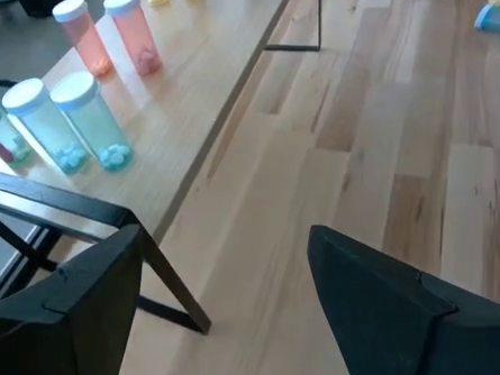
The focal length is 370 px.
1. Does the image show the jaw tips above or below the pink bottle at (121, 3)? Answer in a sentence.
The jaw tips appear below the pink bottle at (121, 3) in the image.
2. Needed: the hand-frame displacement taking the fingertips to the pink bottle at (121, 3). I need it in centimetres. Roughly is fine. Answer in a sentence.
The fingertips need to go 7 cm to the left, 8 cm up and 18 cm forward.
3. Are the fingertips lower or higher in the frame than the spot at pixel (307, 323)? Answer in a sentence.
The fingertips are higher in the frame.
